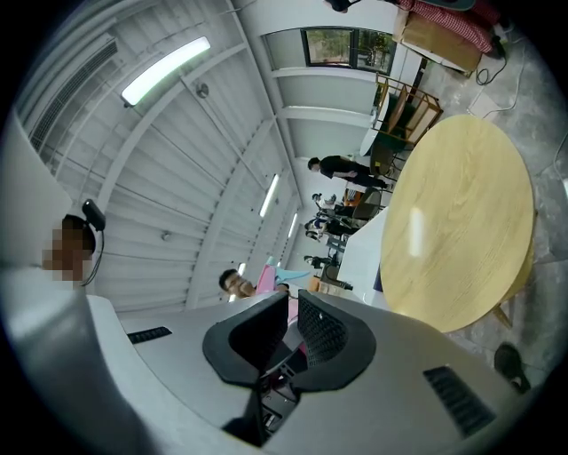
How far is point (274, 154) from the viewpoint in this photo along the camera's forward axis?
3.285 meters

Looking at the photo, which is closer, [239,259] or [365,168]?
[365,168]

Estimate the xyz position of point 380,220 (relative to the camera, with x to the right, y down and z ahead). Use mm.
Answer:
(752, -36, 965)

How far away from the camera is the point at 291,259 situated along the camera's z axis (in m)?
4.075

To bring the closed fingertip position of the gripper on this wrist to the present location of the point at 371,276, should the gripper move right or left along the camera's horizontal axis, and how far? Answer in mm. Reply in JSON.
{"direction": "right", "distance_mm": 591}

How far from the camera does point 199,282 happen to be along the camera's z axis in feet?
6.060

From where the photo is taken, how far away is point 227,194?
6.870 feet

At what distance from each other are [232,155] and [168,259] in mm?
1902

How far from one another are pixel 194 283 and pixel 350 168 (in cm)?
320.8

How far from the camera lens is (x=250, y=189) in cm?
282.9

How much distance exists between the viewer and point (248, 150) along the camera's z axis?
7.460 ft

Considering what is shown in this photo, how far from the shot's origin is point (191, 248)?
5.875 feet

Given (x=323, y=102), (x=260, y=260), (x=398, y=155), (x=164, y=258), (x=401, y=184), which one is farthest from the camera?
(x=260, y=260)

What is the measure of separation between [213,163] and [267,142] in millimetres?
1598

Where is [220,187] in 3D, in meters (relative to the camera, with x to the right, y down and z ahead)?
(-1.125, -0.623, 2.059)

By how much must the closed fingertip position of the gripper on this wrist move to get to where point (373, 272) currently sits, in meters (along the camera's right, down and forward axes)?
(0.601, 0.276, 0.708)

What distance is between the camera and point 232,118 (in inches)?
69.15

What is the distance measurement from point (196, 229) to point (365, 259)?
7.274ft

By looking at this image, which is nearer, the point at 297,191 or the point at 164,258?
the point at 164,258

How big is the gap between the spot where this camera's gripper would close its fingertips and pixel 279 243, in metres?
4.154

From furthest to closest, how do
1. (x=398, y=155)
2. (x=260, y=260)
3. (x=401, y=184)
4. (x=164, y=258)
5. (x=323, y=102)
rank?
(x=260, y=260)
(x=323, y=102)
(x=398, y=155)
(x=164, y=258)
(x=401, y=184)

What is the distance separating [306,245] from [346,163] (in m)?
2.640

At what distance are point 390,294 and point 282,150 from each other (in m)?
3.813

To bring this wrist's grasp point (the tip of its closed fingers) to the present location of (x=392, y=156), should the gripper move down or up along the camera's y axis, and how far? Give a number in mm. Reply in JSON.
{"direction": "up", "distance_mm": 899}

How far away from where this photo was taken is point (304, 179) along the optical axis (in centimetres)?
423.8

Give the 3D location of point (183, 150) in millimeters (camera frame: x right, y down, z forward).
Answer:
(-1276, -910, 1263)

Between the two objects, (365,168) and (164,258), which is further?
(365,168)
